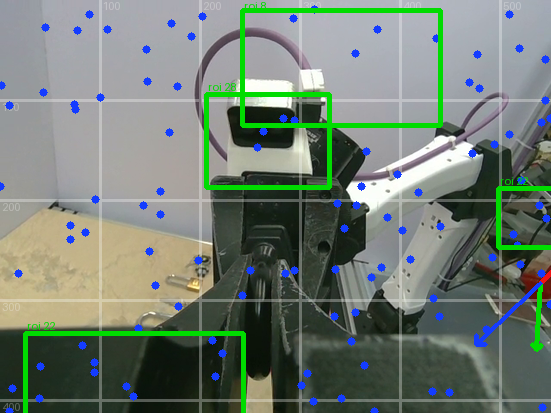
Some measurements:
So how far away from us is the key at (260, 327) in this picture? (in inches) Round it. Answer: 4
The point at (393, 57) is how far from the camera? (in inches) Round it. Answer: 26
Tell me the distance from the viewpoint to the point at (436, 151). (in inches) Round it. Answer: 16
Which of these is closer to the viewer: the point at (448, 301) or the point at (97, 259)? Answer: point at (97, 259)
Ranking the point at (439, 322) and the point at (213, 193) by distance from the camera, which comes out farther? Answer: point at (439, 322)
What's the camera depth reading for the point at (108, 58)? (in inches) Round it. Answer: 27
